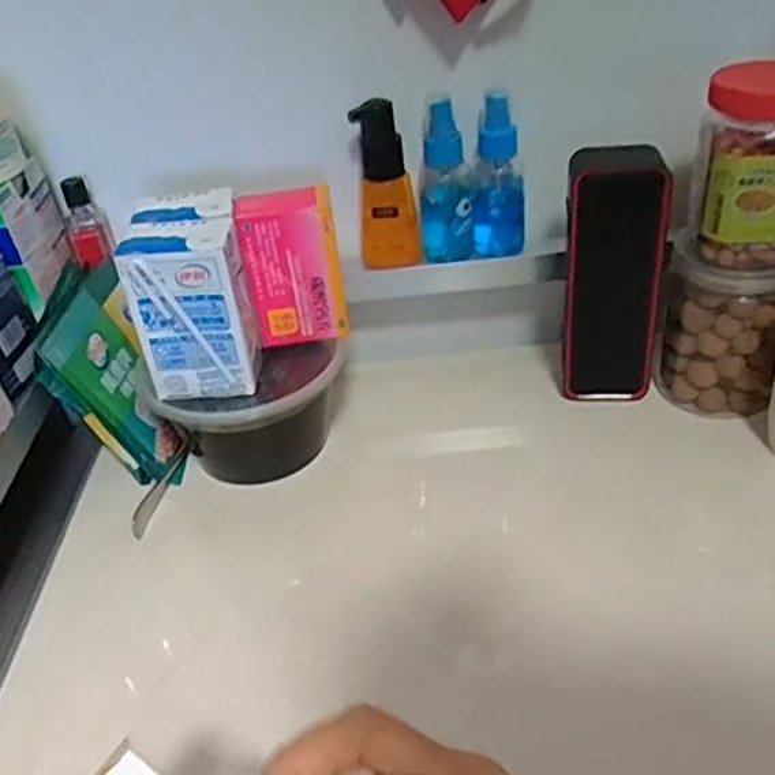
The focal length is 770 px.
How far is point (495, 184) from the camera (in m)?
0.55
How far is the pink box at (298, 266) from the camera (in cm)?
51.3
